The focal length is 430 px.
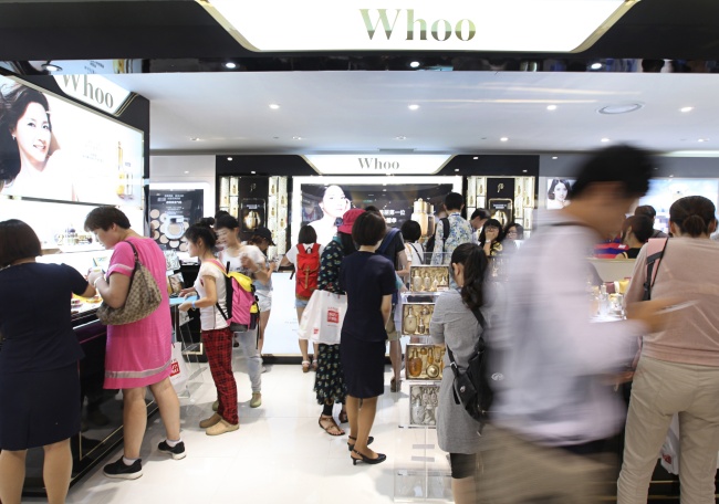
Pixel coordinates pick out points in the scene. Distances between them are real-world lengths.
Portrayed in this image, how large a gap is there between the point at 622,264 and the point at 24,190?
176 inches

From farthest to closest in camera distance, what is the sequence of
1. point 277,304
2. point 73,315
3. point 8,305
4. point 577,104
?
point 277,304, point 577,104, point 73,315, point 8,305

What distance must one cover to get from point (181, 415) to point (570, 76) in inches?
175

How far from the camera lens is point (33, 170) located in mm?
3178

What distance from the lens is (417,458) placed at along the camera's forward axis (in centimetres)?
283

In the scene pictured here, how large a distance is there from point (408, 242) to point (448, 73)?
1.54m

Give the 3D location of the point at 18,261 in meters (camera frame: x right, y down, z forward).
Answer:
(-1.57, 0.04, 1.99)

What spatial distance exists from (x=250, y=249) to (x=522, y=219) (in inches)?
242

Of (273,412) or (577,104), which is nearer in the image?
(273,412)

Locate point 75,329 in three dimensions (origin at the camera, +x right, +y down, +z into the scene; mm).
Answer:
(-1669, 459, 2549)

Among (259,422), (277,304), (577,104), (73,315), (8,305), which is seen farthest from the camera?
(277,304)

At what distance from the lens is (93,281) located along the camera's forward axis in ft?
7.95

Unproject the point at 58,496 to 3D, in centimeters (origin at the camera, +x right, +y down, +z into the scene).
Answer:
(-154, 125, 221)

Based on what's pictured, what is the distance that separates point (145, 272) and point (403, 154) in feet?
20.8

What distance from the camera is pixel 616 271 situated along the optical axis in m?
3.42

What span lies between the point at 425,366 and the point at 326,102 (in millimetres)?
3339

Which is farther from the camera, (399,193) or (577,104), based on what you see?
(399,193)

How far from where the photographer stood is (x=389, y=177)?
8.34m

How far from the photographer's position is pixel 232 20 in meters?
1.86

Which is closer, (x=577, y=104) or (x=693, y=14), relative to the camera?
(x=693, y=14)

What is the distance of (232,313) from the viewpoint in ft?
10.6

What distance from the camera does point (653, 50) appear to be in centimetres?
218

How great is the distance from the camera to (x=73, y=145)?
12.0 ft
